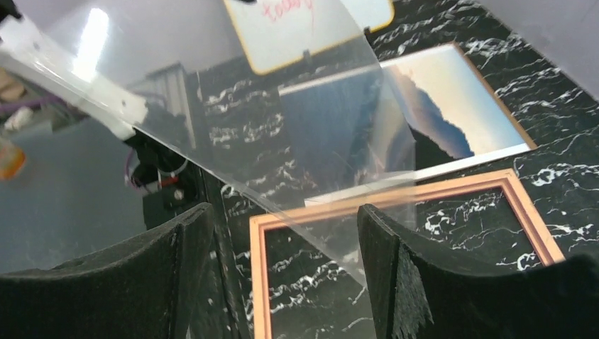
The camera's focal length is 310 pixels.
Q: How much more distant from the viewpoint is point <75, 143> than point <189, 276>?
A: 605 mm
Q: How much more distant from the viewpoint is point <45, 250> than point <364, 315>?
A: 148 mm
Q: How much more distant from the viewpoint is point <383, 20> than point <333, 291>?
A: 246 mm
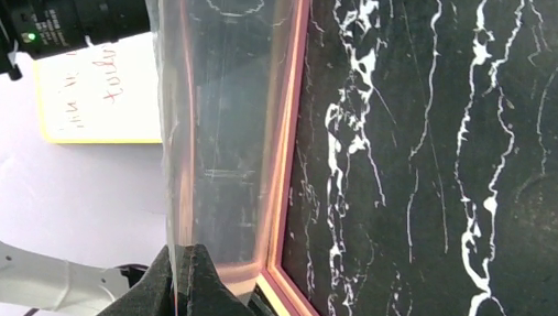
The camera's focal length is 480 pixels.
Q: How much more distant from the viewpoint is point <99, 53> than point <162, 300>?
A: 681 mm
Q: How much more distant from the viewpoint is point <365, 181> than point <468, 98>?
A: 80 mm
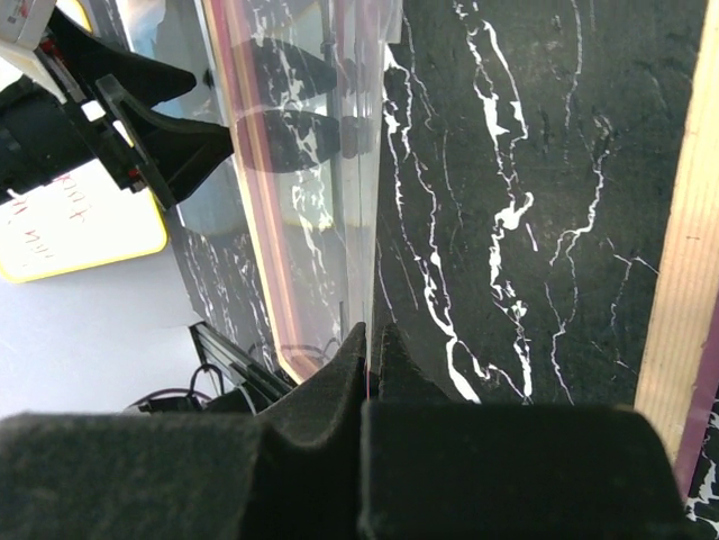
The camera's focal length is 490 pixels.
Q: How much more distant from the viewpoint is point <700, 228> than point <10, 516>?
A: 85 mm
Q: How much more distant from the viewpoint is point <258, 125> than point <33, 52>?
A: 79 mm
